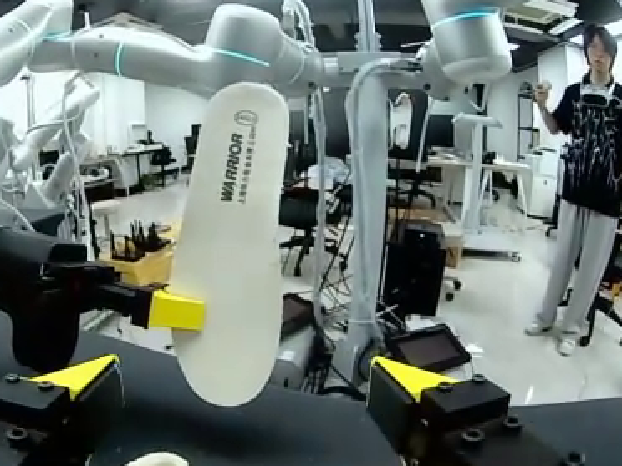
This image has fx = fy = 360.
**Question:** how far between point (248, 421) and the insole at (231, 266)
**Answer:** roughly 16.9cm

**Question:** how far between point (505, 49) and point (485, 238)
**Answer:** roughly 351.0cm

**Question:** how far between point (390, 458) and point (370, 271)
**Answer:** roughly 84.7cm

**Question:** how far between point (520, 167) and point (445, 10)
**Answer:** roughly 420.2cm

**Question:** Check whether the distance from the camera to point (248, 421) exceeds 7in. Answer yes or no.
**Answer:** yes

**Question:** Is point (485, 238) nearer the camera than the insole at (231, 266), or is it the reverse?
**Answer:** the insole at (231, 266)

